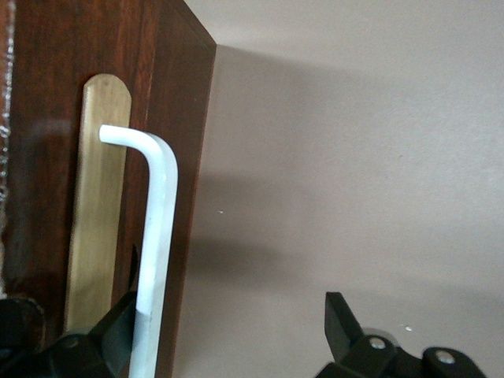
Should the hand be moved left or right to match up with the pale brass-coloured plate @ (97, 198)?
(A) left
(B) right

A

